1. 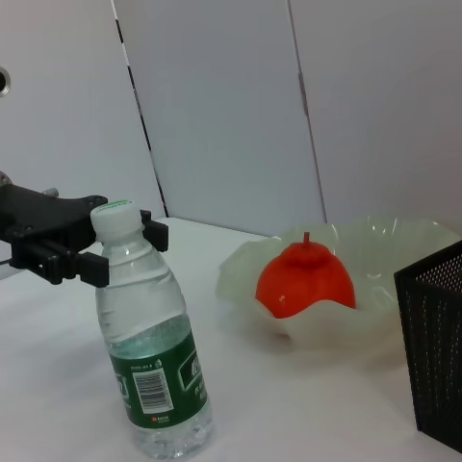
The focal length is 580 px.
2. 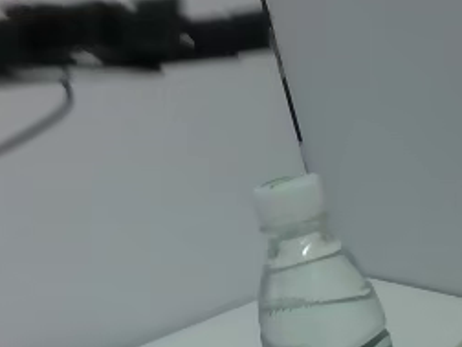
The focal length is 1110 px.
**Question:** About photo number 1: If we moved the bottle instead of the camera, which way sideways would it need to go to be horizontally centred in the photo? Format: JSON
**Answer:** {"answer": "right"}

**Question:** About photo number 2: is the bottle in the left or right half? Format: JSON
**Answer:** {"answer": "right"}

